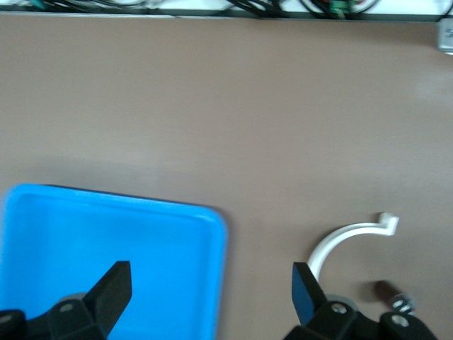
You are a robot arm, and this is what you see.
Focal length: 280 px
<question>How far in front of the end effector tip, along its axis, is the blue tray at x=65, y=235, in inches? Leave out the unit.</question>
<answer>9.6</answer>
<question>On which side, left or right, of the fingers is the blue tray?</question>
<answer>left</answer>
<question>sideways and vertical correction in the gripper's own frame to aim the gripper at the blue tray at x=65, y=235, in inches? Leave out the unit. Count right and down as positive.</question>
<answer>(-9.3, 2.1)</answer>
